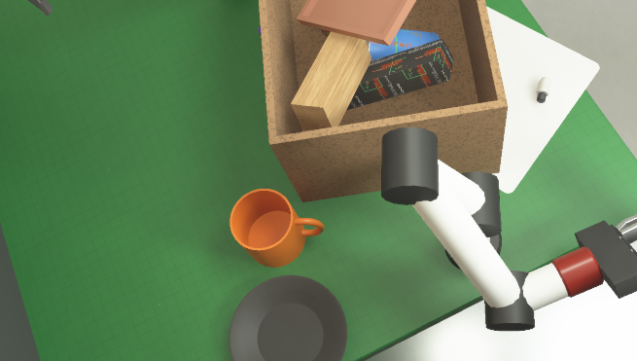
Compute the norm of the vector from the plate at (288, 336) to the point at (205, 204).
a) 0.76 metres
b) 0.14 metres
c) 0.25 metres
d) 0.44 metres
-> c)
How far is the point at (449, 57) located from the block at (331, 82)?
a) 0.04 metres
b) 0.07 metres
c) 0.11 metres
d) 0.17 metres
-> d)
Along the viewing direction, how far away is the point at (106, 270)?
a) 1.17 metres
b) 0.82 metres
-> a)
